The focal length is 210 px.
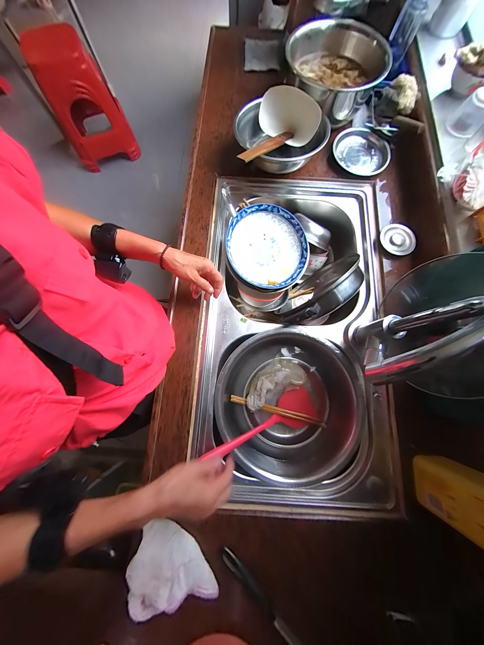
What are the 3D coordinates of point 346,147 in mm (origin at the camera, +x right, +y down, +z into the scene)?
(288, -483, 585)

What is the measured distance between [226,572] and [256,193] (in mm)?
825

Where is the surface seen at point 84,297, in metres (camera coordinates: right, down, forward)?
(-0.163, -0.025, 0.220)

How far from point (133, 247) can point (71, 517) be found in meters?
0.371

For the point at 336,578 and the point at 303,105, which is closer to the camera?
the point at 336,578

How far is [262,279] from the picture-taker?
1.771 ft

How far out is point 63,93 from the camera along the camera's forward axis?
1.236 meters

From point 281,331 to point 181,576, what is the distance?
1.521 feet

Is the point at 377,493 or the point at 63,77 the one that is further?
the point at 63,77

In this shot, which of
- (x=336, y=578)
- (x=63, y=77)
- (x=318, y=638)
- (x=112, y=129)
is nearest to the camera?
(x=318, y=638)

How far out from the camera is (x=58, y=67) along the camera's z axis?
3.841ft

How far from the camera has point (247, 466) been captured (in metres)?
0.436

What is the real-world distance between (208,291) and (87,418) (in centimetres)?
27.9

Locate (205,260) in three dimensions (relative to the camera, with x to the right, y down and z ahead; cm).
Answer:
(-6.8, -11.6, 39.8)

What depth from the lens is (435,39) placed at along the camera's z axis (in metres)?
0.594

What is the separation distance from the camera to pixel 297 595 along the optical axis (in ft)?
1.181

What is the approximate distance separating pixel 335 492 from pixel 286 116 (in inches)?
34.85

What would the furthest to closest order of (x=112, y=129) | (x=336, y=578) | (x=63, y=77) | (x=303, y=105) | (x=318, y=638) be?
(x=112, y=129) > (x=63, y=77) > (x=303, y=105) > (x=336, y=578) > (x=318, y=638)

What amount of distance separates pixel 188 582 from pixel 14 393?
423mm

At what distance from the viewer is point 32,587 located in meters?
0.382

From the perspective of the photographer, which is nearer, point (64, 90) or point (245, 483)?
point (245, 483)

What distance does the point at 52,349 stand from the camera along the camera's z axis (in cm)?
19.4

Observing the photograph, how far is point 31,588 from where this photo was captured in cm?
38.1
